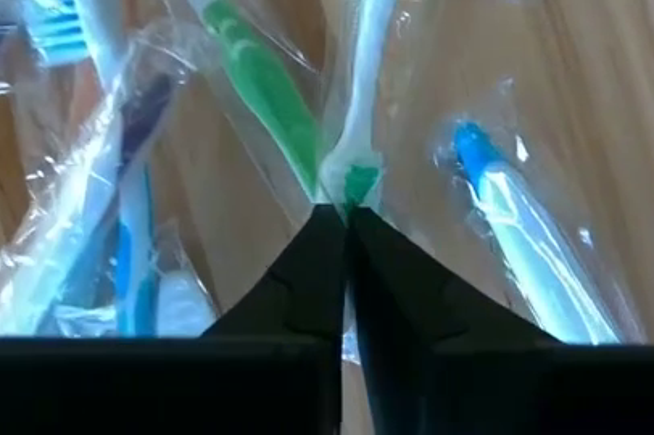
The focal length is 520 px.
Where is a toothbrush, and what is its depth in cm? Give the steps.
Pixel: (556, 287)
Opposite edges: (502, 253), (556, 224)
Apparent span = √((556 − 502)² + (253 − 224)²) = 61 px
Real span ≈ 1.4 cm
Distance = focal length × real span / apparent span = 520 × 1.4 / 61 = 11.9 cm
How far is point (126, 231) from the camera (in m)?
0.103
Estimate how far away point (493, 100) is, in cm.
12.5
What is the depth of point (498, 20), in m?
0.125
